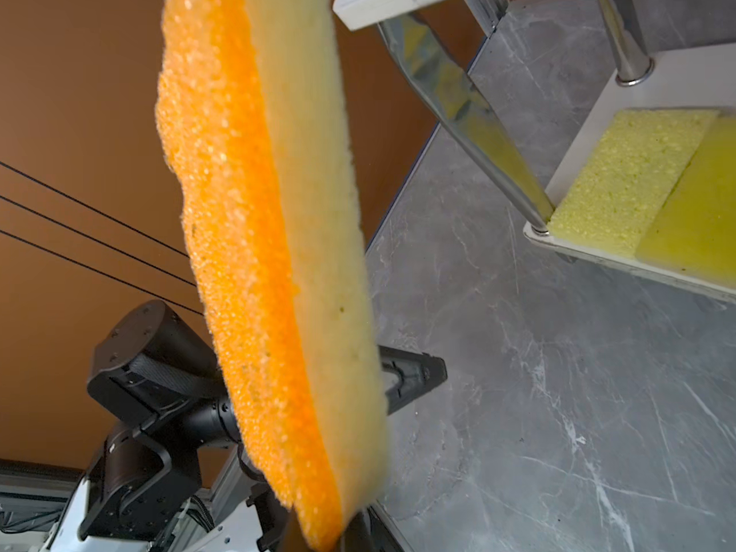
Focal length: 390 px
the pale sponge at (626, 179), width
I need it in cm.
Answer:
Best guess: 7.4 cm.
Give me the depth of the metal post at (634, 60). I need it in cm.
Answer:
About 36.0 cm from the camera.
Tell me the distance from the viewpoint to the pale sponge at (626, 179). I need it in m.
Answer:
About 0.331 m.
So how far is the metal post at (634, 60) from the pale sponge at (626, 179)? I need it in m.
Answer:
approx 0.120 m
